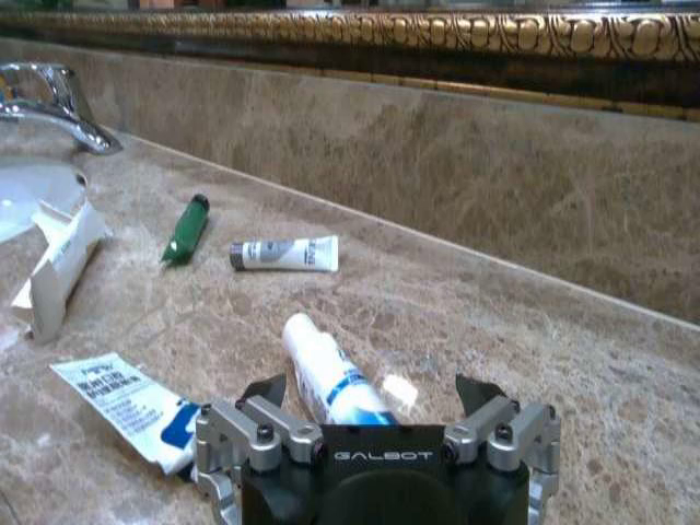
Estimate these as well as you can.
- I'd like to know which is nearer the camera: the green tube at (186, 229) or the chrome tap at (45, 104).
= green tube
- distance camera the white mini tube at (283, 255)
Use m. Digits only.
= 0.38
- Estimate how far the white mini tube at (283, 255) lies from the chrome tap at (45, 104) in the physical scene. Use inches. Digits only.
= 24
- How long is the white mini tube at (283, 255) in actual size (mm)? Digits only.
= 115
